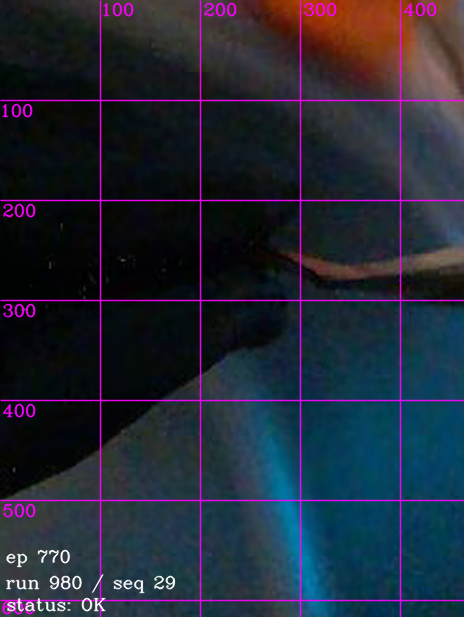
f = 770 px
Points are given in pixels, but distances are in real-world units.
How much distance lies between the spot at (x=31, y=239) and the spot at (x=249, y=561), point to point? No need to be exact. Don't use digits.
three hundred thirty-eight millimetres
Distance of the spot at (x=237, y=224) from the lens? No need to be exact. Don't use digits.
eighty-one millimetres
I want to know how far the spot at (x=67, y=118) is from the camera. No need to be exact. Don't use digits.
sixty-four millimetres
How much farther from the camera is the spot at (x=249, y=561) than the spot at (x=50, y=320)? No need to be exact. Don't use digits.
three hundred twelve millimetres
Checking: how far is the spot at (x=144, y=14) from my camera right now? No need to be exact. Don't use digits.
two hundred eighty-two millimetres
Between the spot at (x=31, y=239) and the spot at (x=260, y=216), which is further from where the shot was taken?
the spot at (x=260, y=216)
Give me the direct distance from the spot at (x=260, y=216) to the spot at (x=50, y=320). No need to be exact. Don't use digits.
twenty-eight millimetres
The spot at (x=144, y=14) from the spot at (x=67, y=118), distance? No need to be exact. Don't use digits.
two hundred thirty-nine millimetres
